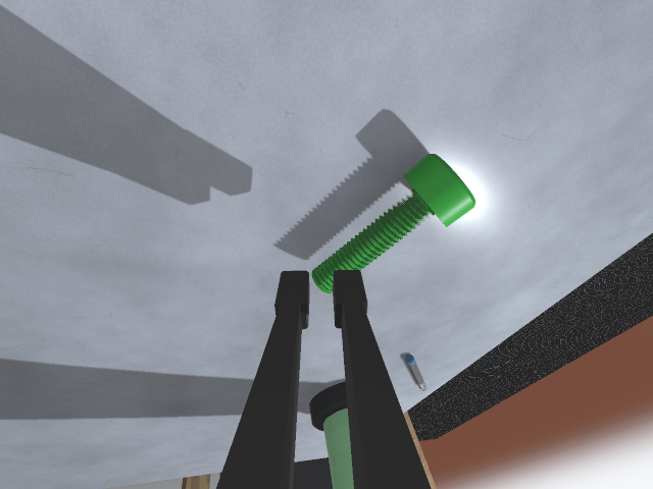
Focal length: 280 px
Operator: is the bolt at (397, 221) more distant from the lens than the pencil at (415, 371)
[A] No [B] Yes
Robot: A
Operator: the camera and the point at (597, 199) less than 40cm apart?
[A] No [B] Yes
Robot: B
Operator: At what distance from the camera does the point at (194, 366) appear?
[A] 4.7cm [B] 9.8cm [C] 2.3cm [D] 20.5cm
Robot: D
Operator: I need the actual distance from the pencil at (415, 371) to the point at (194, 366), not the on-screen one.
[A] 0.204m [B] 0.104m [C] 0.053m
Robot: A
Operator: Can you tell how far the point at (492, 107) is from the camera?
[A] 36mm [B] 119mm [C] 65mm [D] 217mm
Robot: B
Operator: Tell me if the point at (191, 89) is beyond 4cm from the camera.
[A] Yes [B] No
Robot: A
